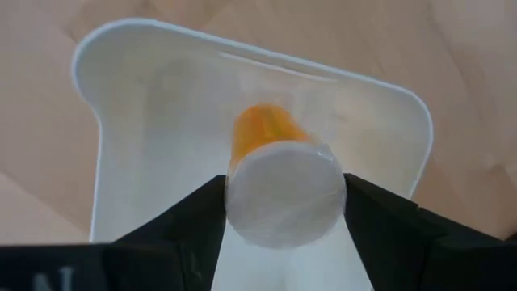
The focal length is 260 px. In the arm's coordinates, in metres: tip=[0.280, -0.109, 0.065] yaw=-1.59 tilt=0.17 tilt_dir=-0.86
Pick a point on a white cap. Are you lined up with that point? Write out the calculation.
White cap: at (286, 190)
Where the gripper would land: (283, 190)
Offset right in the image: about -0.002 m
Offset up in the image: about 0.007 m
Image right, in the arm's axes = (cos(yaw), sin(yaw)) = (cos(-1.59), sin(-1.59)) = (-0.019, -1.000)
Image up, in the arm's axes = (-sin(yaw), cos(yaw)) = (1.000, -0.019)
Move = offset right * image right + offset up * image up = -0.002 * (-0.019, -1.000) + 0.007 * (1.000, -0.019) = (0.007, 0.002) m
New position = tip + move = (0.280, -0.109) + (0.007, 0.002) = (0.287, -0.107) m
Length of the move = sqrt(0.007^2 + 0.002^2) = 0.007 m
Lined up (within 0.02 m)? 0.007 < 0.02, so yes
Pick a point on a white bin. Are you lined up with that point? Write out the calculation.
White bin: at (164, 75)
Where the gripper would land: (283, 190)
Offset right in the image: about -0.060 m
Offset up in the image: about 0.047 m
Image right, in the arm's axes = (cos(yaw), sin(yaw)) = (cos(-1.59), sin(-1.59)) = (-0.019, -1.000)
Image up, in the arm's axes = (-sin(yaw), cos(yaw)) = (1.000, -0.019)
Move = offset right * image right + offset up * image up = -0.060 * (-0.019, -1.000) + 0.047 * (1.000, -0.019) = (0.048, 0.059) m
New position = tip + move = (0.280, -0.109) + (0.048, 0.059) = (0.328, -0.050) m
Length of the move = sqrt(0.048^2 + 0.059^2) = 0.076 m
Lined up (within 0.02 m)? 0.076 >= 0.02, so no
